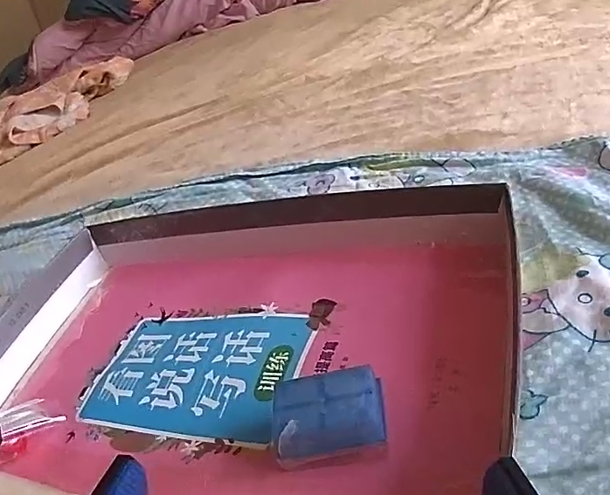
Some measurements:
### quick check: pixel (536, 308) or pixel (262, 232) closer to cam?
pixel (536, 308)

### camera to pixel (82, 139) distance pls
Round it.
about 78 cm

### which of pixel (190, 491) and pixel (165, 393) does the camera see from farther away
pixel (165, 393)

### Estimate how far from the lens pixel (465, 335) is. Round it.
about 24 cm

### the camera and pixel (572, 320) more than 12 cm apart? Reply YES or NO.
YES

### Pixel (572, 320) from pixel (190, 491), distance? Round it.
about 19 cm

